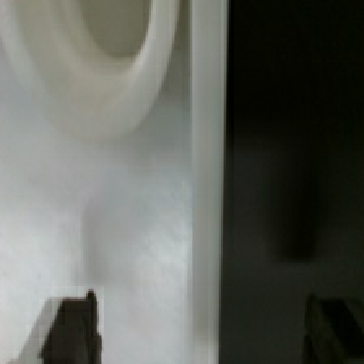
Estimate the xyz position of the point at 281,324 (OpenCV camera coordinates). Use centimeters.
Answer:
(4.1, 3.5, 11.0)

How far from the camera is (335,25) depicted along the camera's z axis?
8.2 cm

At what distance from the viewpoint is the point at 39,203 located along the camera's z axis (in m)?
0.10

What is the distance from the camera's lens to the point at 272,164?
0.307ft

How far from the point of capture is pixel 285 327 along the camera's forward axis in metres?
0.11

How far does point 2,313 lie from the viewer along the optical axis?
0.363ft

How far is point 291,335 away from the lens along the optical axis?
11.1cm

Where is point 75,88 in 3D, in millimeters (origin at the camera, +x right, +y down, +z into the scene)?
(-35, -16, 82)

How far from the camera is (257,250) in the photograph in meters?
0.10

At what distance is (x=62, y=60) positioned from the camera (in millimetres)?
81

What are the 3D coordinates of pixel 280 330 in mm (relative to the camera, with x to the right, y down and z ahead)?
(41, 37, 111)

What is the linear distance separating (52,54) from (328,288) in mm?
113

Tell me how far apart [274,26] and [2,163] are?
10.0cm

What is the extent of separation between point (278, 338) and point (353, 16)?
0.07m

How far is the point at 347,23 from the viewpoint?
8.2 cm
